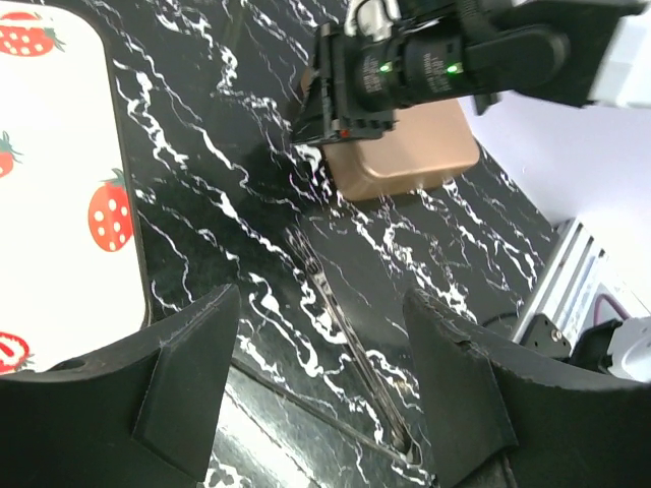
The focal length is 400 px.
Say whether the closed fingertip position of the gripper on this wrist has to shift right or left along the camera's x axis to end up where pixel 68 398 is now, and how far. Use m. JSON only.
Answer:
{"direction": "left", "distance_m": 0.032}

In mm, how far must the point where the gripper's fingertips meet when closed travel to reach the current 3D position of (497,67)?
201

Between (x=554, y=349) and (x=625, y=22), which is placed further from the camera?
(x=554, y=349)

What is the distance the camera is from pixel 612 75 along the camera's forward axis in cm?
22.6

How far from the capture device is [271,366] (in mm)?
384

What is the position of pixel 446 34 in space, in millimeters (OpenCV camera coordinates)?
(85, -153, 281)

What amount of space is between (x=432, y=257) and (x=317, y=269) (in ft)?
0.54

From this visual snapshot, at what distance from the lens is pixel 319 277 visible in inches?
17.11

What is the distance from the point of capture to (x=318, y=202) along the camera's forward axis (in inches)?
18.24

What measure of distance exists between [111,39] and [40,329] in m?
0.31

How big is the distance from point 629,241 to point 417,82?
0.55 m

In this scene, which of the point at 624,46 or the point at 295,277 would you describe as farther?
the point at 295,277

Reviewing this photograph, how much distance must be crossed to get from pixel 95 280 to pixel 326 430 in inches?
10.01

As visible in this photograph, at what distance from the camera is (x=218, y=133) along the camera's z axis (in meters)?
0.44

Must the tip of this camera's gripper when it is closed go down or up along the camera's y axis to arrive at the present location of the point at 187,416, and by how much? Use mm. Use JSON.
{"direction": "down", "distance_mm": 22}

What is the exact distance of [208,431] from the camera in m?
0.11

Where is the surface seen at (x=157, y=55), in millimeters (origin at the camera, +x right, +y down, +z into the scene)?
(-188, -213, 435)

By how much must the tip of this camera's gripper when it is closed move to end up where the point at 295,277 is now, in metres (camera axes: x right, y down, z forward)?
(-0.032, 0.012, 0.273)

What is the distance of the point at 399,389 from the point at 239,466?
182 mm

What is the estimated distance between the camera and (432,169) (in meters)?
0.47

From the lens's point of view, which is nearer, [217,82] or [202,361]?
[202,361]

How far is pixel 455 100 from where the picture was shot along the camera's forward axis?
1.704 ft

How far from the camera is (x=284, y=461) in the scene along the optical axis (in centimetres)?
36.2

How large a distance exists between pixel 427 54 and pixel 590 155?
1.435 ft

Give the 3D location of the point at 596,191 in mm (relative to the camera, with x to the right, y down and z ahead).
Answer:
(425, -89, 619)

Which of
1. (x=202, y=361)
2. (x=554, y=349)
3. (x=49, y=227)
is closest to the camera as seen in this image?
(x=202, y=361)

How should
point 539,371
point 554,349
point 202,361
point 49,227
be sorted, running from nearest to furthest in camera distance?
point 539,371, point 202,361, point 49,227, point 554,349
